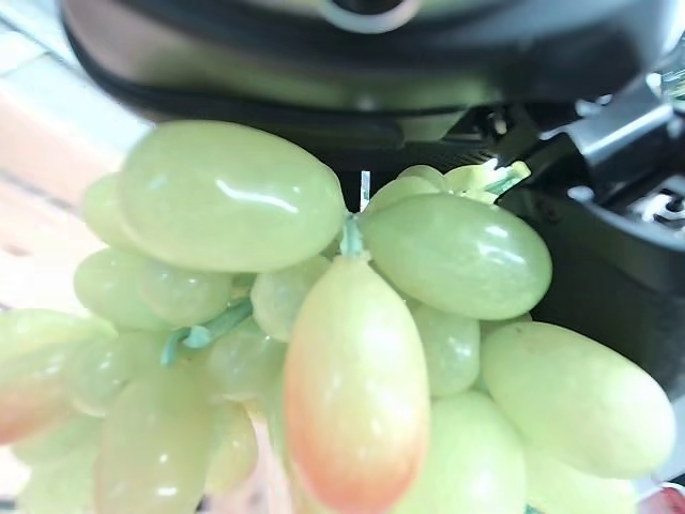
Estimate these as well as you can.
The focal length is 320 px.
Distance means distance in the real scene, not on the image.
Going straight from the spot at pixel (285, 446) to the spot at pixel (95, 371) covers 4.6 cm.
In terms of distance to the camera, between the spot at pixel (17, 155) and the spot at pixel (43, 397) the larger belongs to the spot at pixel (17, 155).
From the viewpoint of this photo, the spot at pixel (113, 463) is 6.5 cm away.
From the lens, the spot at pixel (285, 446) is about 6.2 cm away.
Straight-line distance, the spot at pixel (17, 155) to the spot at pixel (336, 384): 35.0 cm.
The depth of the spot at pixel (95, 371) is 7.1 cm.
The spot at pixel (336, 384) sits 5.4 cm from the camera.
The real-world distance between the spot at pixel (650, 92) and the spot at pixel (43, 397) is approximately 12.8 cm.
